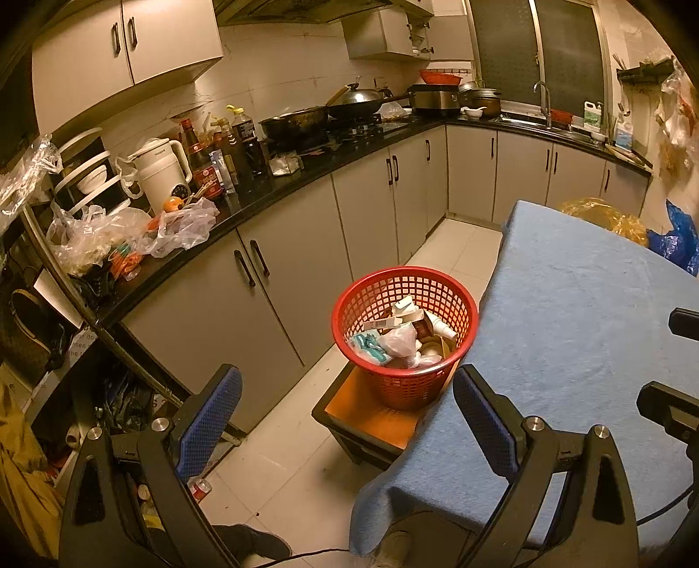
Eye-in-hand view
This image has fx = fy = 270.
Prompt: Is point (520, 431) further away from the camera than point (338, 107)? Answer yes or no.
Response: No.

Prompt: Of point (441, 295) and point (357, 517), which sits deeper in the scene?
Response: Point (441, 295).

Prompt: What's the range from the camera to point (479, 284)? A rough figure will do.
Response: 54 inches.

